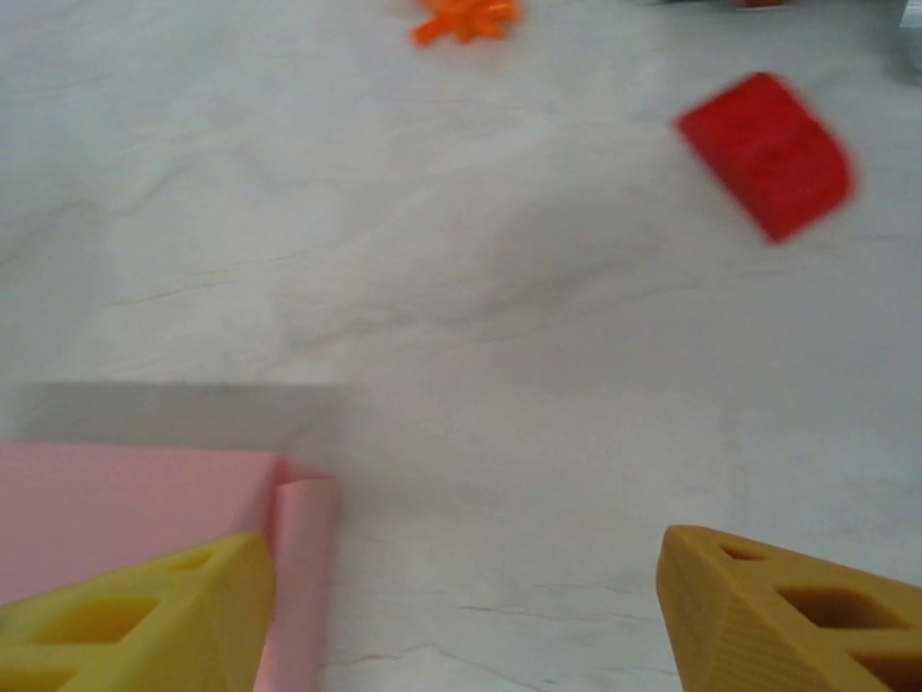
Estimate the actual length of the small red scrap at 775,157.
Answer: About 57 mm, I think.
